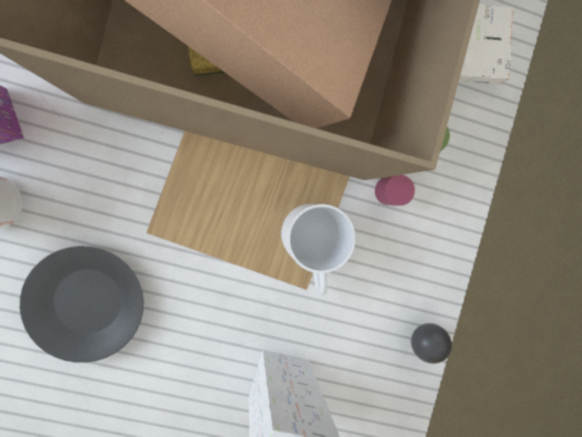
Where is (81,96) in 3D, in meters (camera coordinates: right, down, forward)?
(-0.253, -0.147, 0.486)

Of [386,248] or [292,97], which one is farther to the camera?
[386,248]

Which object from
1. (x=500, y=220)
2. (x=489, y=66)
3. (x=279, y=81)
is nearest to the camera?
(x=279, y=81)

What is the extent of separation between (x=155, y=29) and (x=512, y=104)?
0.530 meters

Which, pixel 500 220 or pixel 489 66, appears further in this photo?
pixel 500 220

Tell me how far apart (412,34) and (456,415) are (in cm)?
129.7

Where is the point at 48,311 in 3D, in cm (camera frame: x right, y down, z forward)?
(-32.5, 12.5, 54.0)

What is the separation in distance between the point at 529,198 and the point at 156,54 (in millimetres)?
1283

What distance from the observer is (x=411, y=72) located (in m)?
0.484

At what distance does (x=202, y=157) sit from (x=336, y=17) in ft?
0.839

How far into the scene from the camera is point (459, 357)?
1.351m

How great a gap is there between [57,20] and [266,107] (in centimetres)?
25.9

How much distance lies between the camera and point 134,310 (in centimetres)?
54.5

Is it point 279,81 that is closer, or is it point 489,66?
point 279,81

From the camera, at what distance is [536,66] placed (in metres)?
1.332

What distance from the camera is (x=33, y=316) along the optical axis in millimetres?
530

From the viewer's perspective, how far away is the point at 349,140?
1.177 feet

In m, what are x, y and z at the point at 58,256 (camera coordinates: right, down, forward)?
(-0.304, 0.049, 0.527)

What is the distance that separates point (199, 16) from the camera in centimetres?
34.8

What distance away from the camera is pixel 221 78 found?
55.4 cm

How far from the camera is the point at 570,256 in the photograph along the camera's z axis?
1.381 meters

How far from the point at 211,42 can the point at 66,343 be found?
0.434 metres

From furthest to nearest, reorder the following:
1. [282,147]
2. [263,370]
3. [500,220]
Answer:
1. [500,220]
2. [263,370]
3. [282,147]
